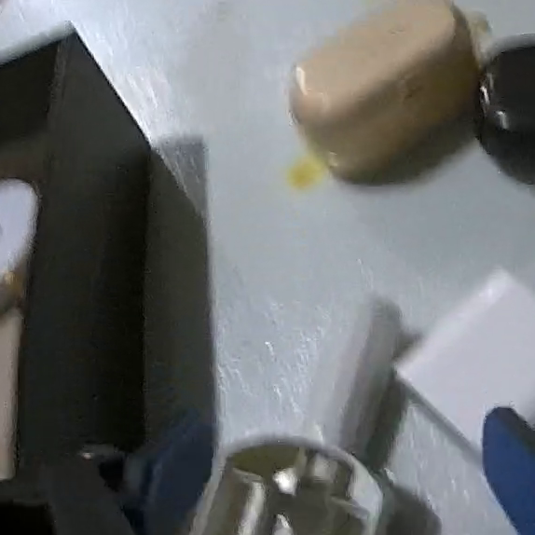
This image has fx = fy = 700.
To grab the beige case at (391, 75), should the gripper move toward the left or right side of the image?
right
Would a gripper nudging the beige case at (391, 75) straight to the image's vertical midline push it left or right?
left
